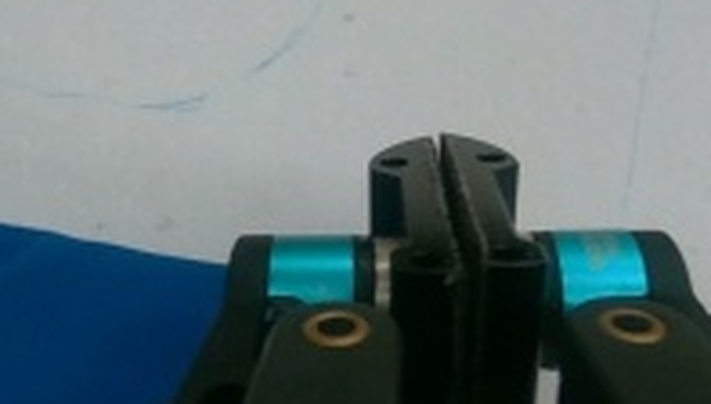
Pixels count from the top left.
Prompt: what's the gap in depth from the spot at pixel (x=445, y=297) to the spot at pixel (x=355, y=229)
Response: ~0.059 metres.

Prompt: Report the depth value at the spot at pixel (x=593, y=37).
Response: ~0.164 metres.

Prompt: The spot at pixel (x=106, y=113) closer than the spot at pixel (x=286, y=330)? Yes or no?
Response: No.

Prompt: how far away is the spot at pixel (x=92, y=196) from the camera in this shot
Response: ~0.150 metres.

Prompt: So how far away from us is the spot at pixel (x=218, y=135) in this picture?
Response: ~0.156 metres.

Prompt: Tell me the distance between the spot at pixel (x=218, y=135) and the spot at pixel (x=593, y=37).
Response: ~0.080 metres.

